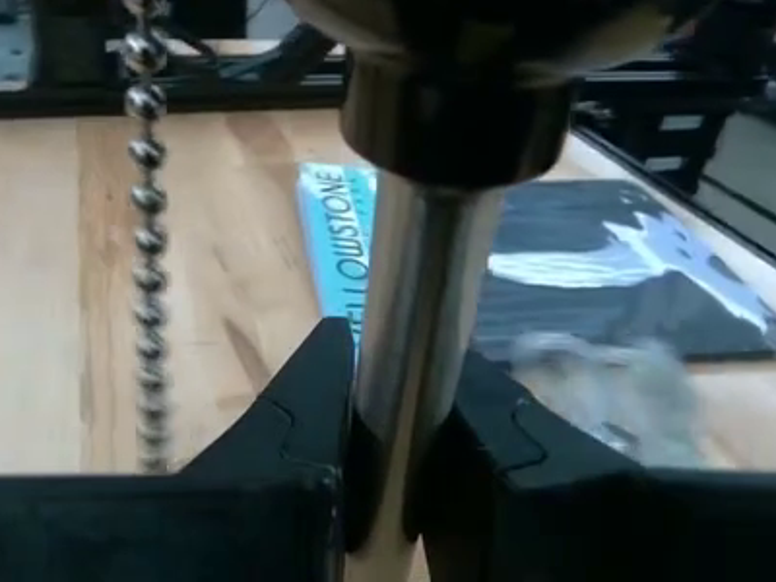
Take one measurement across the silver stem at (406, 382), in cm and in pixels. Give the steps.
Physical size ~ 1.1 cm
Endpoints: (357, 375), (455, 389)
Apparent size = sqrt((455 - 357)**2 + (389 - 375)**2) = 99 px
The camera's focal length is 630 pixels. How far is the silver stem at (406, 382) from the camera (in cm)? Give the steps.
Depth = focal length * physical size / apparent size = 630 * 1.1 / 99 = 7.0 cm
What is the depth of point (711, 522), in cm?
3.6
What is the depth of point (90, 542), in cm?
3.6
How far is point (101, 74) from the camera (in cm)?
45.3
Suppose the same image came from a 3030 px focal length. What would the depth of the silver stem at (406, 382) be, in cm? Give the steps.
Depth = focal length * physical size / apparent size = 3030 * 1.1 / 99 = 33.7 cm
